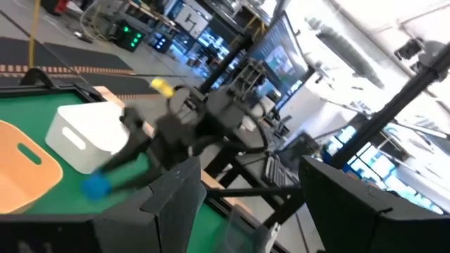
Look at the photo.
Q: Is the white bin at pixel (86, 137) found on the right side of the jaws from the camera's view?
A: no
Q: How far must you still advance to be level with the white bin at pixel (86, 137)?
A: 314 millimeters
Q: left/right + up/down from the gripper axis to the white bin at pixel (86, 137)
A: left: 286 millimeters / down: 112 millimeters
